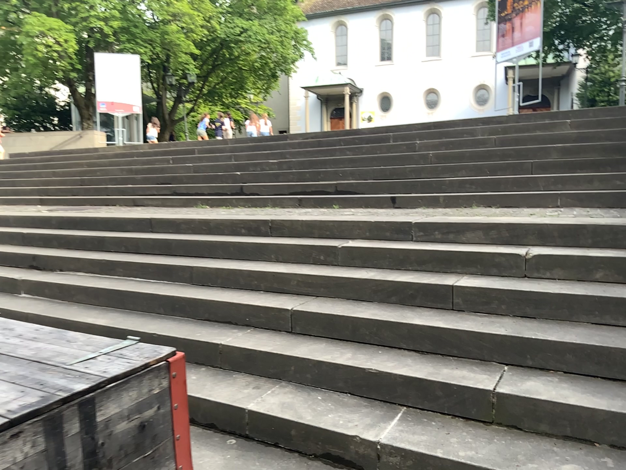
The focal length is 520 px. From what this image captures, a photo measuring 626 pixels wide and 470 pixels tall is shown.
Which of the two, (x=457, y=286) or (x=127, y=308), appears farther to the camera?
(x=127, y=308)

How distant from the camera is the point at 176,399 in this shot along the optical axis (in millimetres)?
1576

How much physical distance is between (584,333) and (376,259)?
1.35m

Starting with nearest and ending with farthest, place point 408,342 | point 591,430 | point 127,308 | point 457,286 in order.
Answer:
1. point 591,430
2. point 408,342
3. point 457,286
4. point 127,308

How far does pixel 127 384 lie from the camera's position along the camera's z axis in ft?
4.66

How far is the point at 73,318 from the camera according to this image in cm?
368

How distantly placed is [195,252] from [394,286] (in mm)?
1769

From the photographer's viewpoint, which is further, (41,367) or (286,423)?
(286,423)

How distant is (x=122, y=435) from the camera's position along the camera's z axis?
1.41m

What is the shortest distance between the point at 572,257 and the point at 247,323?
73.8 inches

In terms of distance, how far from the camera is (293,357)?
267 cm

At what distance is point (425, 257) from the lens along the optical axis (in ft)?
10.7

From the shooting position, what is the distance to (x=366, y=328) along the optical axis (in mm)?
2807

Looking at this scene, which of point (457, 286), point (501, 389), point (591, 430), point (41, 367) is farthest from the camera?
point (457, 286)

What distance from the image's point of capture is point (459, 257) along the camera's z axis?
3.18 metres

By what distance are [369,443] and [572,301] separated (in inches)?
49.0

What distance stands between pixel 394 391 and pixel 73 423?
1507 millimetres

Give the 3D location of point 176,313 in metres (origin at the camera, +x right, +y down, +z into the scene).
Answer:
(-0.85, 0.50, 3.37)

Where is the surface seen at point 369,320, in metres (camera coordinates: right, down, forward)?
(0.34, 0.47, 2.85)

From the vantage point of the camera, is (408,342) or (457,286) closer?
(408,342)

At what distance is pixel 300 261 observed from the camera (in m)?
3.64

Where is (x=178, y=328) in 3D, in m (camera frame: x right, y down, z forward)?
(-0.78, 0.56, 3.17)

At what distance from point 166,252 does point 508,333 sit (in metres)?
2.79
